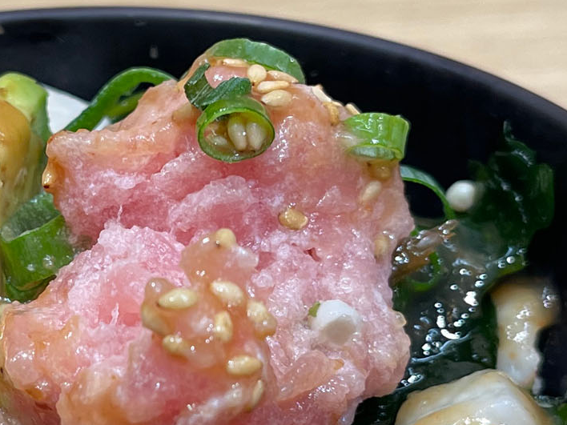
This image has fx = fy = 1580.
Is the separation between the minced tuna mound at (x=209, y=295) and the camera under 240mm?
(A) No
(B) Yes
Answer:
B
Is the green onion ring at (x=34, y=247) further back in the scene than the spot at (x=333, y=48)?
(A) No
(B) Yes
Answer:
A
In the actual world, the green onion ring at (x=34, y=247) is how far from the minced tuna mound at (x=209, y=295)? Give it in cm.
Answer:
2.7cm
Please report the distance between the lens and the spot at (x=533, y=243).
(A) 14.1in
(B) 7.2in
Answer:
B
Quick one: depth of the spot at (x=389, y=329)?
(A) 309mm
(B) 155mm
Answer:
B
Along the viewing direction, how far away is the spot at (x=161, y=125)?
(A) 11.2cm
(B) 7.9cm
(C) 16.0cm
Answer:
C
